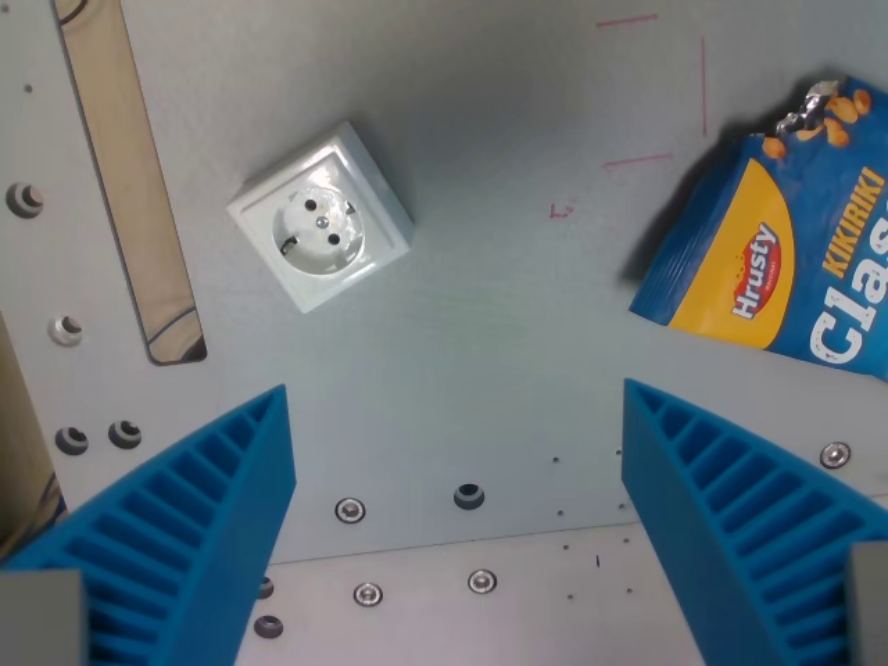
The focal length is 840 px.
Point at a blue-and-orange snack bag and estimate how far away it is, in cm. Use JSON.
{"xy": [791, 250], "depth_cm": 40.9}
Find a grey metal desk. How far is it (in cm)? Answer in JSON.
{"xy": [514, 361], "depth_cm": 46.5}
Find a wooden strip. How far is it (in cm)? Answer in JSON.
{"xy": [132, 181], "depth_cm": 42.0}
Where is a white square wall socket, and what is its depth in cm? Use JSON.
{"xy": [321, 218], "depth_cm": 39.3}
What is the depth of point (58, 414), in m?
0.473
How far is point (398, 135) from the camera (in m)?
0.413
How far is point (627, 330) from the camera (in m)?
0.459
